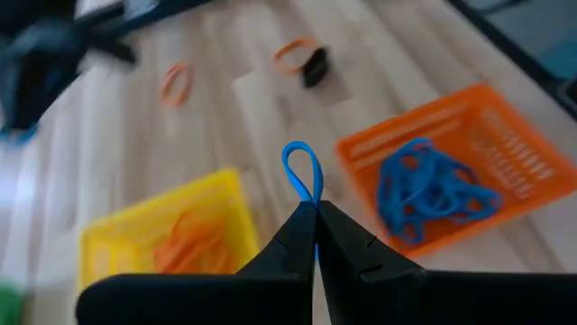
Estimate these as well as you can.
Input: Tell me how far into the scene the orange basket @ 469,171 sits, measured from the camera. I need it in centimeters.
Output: 27.6 cm.
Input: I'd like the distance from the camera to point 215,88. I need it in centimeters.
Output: 39.8 cm.
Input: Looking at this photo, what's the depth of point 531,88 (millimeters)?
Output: 311 mm.
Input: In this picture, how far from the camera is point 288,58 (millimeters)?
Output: 400 mm.
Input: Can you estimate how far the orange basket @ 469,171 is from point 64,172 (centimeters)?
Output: 47.4 cm.
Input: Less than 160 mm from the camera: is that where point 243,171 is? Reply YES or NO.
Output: NO.
